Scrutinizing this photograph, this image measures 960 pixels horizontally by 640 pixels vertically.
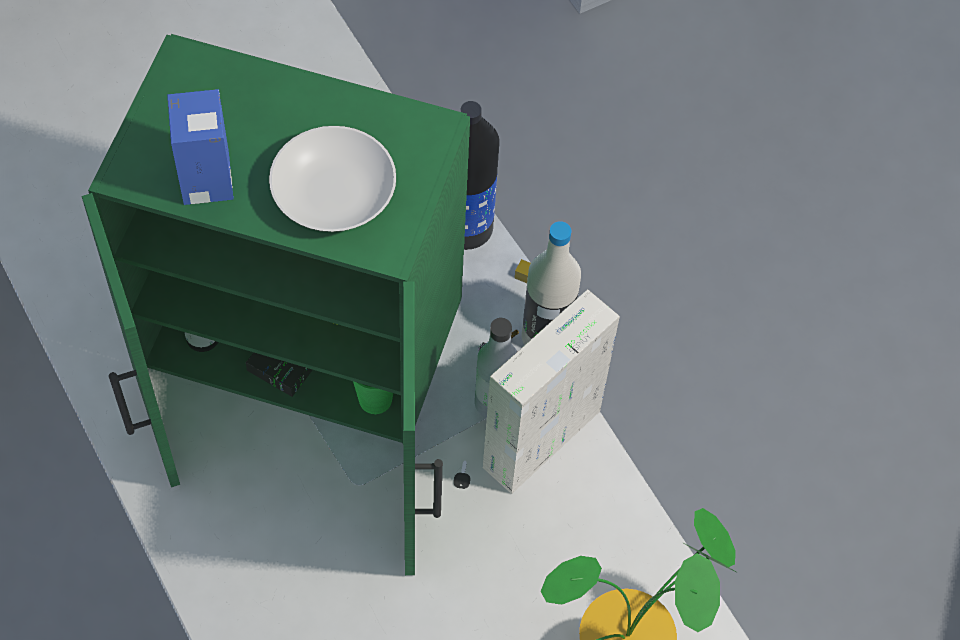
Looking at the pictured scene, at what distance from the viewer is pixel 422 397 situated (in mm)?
2606

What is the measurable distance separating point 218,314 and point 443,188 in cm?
43.9

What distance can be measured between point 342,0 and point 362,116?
1.602 meters

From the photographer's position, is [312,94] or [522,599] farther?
[522,599]

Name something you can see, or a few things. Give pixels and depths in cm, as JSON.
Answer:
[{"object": "box", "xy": [548, 390], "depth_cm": 236.1}]

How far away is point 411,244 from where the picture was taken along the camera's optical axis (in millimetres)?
2211

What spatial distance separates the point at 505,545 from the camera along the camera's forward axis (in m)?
2.529

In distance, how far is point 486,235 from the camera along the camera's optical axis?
9.048ft

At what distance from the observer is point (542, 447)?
2526 mm

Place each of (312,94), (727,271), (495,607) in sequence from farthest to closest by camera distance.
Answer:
(727,271) → (495,607) → (312,94)

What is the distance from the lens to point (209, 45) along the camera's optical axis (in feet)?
7.721

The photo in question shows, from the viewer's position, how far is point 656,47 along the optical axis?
149.83 inches

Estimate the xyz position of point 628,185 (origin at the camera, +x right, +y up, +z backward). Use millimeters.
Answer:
(305, 276, -3628)

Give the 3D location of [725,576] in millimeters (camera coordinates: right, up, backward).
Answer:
(447, -467, -3217)

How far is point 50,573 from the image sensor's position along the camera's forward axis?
3.178 meters

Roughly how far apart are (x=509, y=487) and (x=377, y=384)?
258 millimetres

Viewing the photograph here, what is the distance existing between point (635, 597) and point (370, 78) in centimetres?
102.8

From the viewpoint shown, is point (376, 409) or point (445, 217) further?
point (376, 409)
